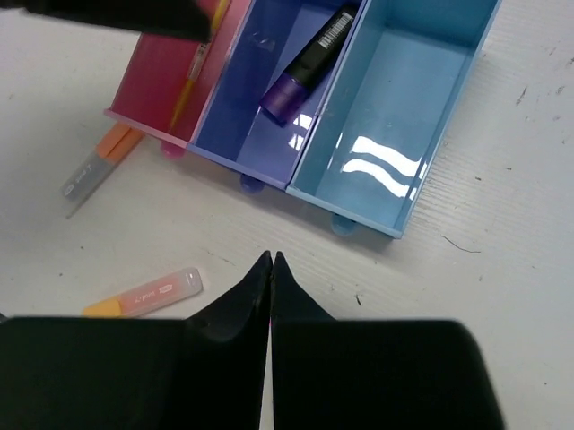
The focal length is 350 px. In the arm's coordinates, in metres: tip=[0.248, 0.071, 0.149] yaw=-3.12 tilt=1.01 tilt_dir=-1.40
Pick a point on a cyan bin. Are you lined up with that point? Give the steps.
Cyan bin: pixel (395, 107)
Going straight down, the gripper lands at: (318, 259)
Offset right in the image ~ 0.062 m
Offset up in the image ~ 0.119 m
Image right, in the arm's axes = (cos(yaw), sin(yaw)) = (cos(-3.12), sin(-3.12)) = (-1.000, -0.022)
Image up, in the arm's axes = (-sin(yaw), cos(yaw)) = (0.022, -1.000)
Move = offset right * image right + offset up * image up = 0.062 * (-1.000, -0.022) + 0.119 * (0.022, -1.000) = (-0.059, -0.120) m
Target = tip + move = (0.248, 0.071) + (-0.059, -0.120) = (0.189, -0.049) m
Distance to move = sqrt((-0.059)**2 + (-0.120)**2) = 0.134 m
Lined up (within 0.02 m)? 0.134 >= 0.02, so no
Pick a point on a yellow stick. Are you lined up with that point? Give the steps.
Yellow stick: pixel (193, 76)
Going straight down, the gripper lands at: (318, 259)
Offset right in the image ~ -0.112 m
Offset up in the image ~ 0.161 m
Image right, in the arm's axes = (cos(yaw), sin(yaw)) = (cos(-3.12), sin(-3.12)) = (-1.000, -0.022)
Image up, in the arm's axes = (-sin(yaw), cos(yaw)) = (0.022, -1.000)
Move = offset right * image right + offset up * image up = -0.112 * (-1.000, -0.022) + 0.161 * (0.022, -1.000) = (0.116, -0.159) m
Target = tip + move = (0.248, 0.071) + (0.116, -0.159) = (0.364, -0.088) m
Distance to move = sqrt(0.116**2 + (-0.159)**2) = 0.197 m
Lined up (within 0.02 m)? 0.197 >= 0.02, so no
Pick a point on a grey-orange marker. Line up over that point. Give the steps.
Grey-orange marker: pixel (94, 167)
Going straight down, the gripper lands at: (318, 259)
Offset right in the image ~ -0.208 m
Offset up in the image ~ 0.083 m
Image right, in the arm's axes = (cos(yaw), sin(yaw)) = (cos(-3.12), sin(-3.12)) = (-1.000, -0.022)
Image up, in the arm's axes = (-sin(yaw), cos(yaw)) = (0.022, -1.000)
Move = offset right * image right + offset up * image up = -0.208 * (-1.000, -0.022) + 0.083 * (0.022, -1.000) = (0.210, -0.078) m
Target = tip + move = (0.248, 0.071) + (0.210, -0.078) = (0.458, -0.007) m
Distance to move = sqrt(0.210**2 + (-0.078)**2) = 0.224 m
Lined up already (within 0.02 m)? 0.224 >= 0.02, so no
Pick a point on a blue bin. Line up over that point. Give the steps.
Blue bin: pixel (251, 135)
Going straight down, the gripper lands at: (318, 259)
Offset right in the image ~ -0.057 m
Offset up in the image ~ 0.104 m
Image right, in the arm's axes = (cos(yaw), sin(yaw)) = (cos(-3.12), sin(-3.12)) = (-1.000, -0.022)
Image up, in the arm's axes = (-sin(yaw), cos(yaw)) = (0.022, -1.000)
Move = offset right * image right + offset up * image up = -0.057 * (-1.000, -0.022) + 0.104 * (0.022, -1.000) = (0.059, -0.103) m
Target = tip + move = (0.248, 0.071) + (0.059, -0.103) = (0.307, -0.032) m
Distance to move = sqrt(0.059**2 + (-0.103)**2) = 0.119 m
Lined up already (within 0.02 m)? 0.119 >= 0.02, so no
